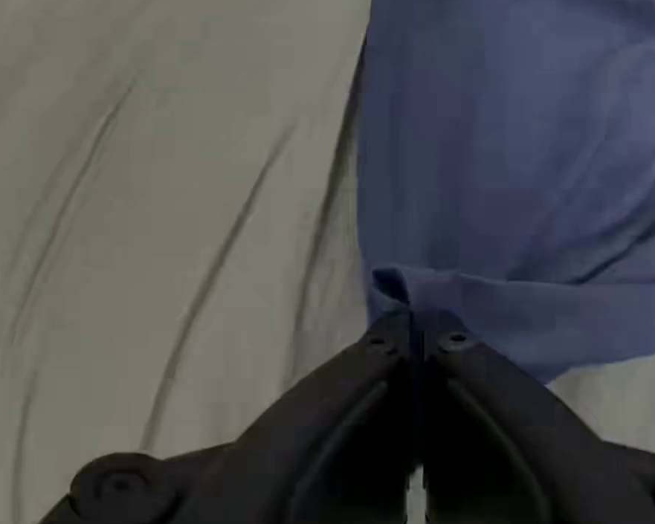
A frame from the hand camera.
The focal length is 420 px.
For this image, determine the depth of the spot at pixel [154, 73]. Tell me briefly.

Depth: 18.5 cm.

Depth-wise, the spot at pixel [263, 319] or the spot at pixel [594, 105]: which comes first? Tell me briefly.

Should be the spot at pixel [263, 319].

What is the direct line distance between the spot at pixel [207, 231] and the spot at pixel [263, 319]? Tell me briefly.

About 4.2 cm, straight-line.

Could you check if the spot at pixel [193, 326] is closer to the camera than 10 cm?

Nope.

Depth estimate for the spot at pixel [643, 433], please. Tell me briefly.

Around 17.3 cm.

